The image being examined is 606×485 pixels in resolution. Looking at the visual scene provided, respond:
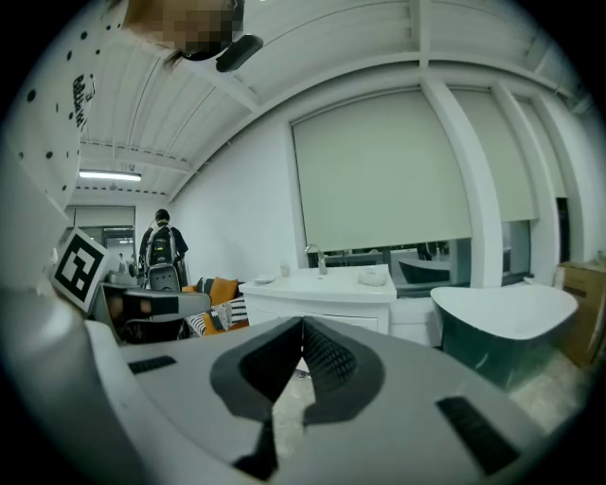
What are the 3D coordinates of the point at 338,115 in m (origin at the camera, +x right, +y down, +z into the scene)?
(0.387, -1.457, 1.264)

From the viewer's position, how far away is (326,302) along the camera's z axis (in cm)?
71.8

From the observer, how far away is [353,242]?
49.30 inches

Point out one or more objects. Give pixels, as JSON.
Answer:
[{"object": "dark bathtub", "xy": [507, 326]}]

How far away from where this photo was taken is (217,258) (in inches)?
75.63

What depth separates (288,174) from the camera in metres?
1.35

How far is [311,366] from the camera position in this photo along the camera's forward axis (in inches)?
3.28

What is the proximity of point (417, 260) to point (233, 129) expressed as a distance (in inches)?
110.43

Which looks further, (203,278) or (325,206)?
(203,278)

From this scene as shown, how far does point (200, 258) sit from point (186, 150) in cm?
189.3

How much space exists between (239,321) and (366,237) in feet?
4.62

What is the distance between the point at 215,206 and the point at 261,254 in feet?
3.85

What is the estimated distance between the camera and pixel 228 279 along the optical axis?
1.81 meters

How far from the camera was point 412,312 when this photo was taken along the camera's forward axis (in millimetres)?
815

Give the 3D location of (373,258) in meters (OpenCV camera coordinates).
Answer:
(0.743, 0.151, 1.438)

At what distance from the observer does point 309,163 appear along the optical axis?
1424 millimetres

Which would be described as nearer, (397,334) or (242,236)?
(397,334)

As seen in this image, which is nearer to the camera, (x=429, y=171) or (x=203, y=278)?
(x=429, y=171)
